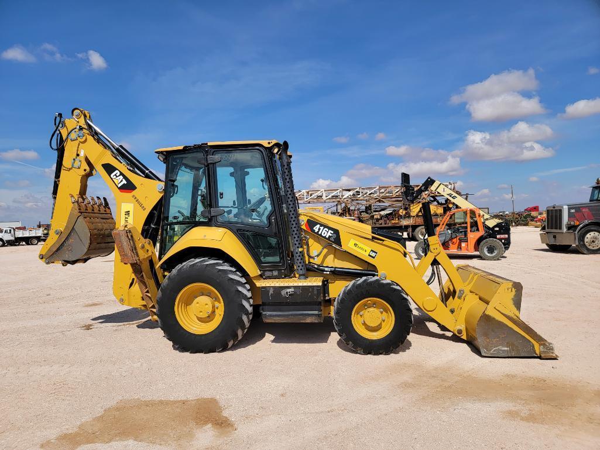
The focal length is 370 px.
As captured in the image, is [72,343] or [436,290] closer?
[72,343]

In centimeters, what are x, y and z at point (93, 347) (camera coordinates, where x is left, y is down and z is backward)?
(294, 175, -533)

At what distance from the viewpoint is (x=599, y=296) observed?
24.5ft

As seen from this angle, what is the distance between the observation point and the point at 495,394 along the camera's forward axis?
142 inches

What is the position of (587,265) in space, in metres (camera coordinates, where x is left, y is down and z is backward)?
(-9.00, 1.26, -11.73)

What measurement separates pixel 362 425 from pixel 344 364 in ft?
4.21

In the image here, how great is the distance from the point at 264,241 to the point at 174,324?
5.25 feet

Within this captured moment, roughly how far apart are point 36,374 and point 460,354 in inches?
200

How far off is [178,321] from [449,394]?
334 cm

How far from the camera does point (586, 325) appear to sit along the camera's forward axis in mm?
5617

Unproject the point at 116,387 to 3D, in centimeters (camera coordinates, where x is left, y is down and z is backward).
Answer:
(198, 175, -404)

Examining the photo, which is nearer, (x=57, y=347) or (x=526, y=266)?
(x=57, y=347)

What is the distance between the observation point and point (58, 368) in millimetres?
4594

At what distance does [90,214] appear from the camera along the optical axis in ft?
19.3

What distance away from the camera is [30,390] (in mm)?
3986

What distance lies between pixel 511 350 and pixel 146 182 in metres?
5.44

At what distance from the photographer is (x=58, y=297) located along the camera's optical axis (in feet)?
30.3

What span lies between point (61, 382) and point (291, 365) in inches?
101

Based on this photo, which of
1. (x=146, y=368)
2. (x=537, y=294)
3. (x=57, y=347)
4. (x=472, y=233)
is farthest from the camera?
(x=472, y=233)

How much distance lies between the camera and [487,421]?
10.3ft

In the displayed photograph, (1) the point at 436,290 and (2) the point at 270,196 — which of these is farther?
(1) the point at 436,290

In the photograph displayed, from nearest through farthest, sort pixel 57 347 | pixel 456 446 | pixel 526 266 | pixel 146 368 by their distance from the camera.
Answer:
pixel 456 446, pixel 146 368, pixel 57 347, pixel 526 266

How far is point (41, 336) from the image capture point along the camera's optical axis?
5977 millimetres
